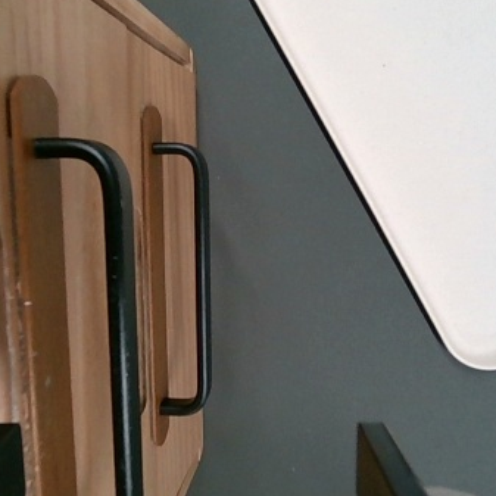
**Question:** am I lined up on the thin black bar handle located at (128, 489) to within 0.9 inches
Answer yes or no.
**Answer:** no

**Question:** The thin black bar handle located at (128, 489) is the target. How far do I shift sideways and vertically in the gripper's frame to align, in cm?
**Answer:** 2.3 centimetres left, then 4.2 centimetres down

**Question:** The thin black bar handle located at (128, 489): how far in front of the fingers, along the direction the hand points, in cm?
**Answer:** about 4.1 centimetres

